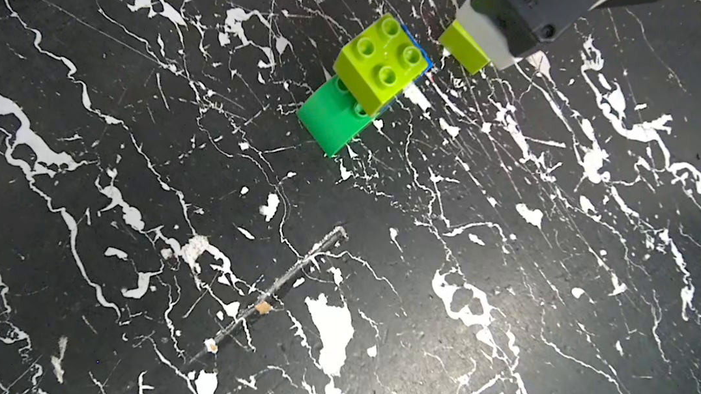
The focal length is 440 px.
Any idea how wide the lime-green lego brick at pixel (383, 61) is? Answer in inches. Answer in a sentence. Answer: The lime-green lego brick at pixel (383, 61) measures 1.4 in across.
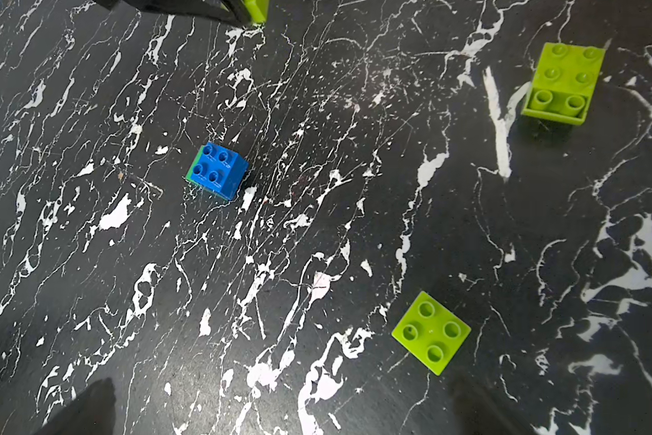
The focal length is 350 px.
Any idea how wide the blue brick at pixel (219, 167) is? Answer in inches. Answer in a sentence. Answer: The blue brick at pixel (219, 167) measures 1.7 in across.
